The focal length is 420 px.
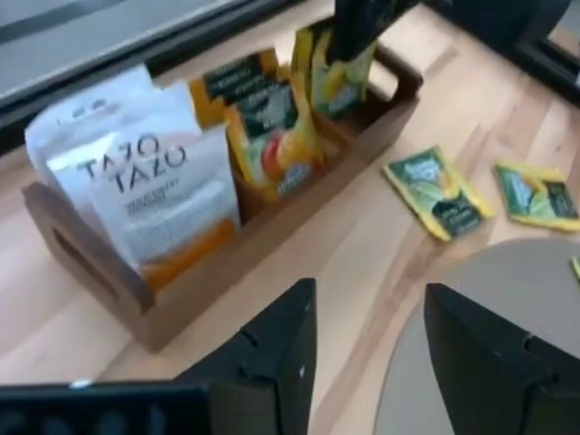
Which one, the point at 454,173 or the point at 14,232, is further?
the point at 454,173

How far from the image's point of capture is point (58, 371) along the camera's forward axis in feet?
0.67

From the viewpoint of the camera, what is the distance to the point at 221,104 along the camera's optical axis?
8.95 inches

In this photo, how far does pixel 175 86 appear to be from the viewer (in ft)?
0.67

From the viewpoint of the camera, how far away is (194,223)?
0.21 metres

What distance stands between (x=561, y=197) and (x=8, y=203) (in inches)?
16.11

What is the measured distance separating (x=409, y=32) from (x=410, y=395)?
1.241 ft

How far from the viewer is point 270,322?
0.08m

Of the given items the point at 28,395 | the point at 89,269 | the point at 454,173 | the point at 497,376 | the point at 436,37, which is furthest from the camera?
the point at 436,37

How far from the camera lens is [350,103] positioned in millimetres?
312

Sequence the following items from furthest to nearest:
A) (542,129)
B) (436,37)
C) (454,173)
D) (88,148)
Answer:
(436,37)
(542,129)
(454,173)
(88,148)

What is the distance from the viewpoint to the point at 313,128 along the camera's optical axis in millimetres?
271

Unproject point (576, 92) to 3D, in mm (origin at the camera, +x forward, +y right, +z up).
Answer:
(440, 327, 144)

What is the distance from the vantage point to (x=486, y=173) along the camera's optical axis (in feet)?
1.14

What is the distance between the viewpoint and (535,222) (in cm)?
32.4

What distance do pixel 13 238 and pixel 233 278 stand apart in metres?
0.12

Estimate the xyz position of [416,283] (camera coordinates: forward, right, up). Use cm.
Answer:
(27.0, 8.5, -4.4)

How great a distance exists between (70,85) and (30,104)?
28 millimetres

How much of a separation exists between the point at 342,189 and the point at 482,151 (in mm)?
157

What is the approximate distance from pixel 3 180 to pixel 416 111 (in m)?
0.31

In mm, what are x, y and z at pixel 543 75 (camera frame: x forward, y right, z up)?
(452, 294, 165)

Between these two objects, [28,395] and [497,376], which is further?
[497,376]

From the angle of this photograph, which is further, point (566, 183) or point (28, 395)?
point (566, 183)
